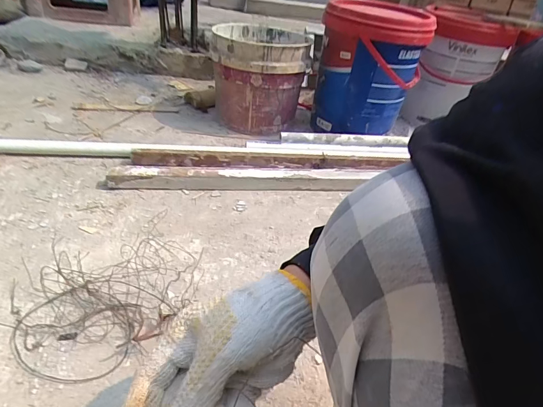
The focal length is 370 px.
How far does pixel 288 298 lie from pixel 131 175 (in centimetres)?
63.2

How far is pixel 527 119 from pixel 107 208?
2.441 ft

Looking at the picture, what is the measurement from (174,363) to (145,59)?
143.5cm

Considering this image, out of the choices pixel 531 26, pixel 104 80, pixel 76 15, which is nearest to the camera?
pixel 531 26

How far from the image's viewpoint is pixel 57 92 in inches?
47.08

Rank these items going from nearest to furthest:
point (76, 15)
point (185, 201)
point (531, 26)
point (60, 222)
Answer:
1. point (60, 222)
2. point (185, 201)
3. point (531, 26)
4. point (76, 15)

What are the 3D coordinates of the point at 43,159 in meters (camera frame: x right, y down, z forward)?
(-0.540, -0.105, 0.867)

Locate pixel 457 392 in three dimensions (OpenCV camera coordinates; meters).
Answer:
(0.074, 0.075, 0.145)

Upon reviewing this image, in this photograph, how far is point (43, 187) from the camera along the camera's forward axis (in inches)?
30.69

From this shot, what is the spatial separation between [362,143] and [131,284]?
728 millimetres

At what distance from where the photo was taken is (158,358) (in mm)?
254

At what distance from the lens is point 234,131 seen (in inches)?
43.68

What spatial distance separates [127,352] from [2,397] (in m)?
0.142

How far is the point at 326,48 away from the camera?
987 mm

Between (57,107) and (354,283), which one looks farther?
(57,107)

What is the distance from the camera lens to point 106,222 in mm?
713

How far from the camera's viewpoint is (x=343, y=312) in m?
0.177

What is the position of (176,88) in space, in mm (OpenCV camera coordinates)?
(-355, -429, 1368)

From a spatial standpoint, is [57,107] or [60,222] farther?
[57,107]

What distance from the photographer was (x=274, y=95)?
101.1 centimetres

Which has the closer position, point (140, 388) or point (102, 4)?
point (140, 388)

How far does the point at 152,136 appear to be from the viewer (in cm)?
105.3

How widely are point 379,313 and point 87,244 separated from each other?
0.624 metres
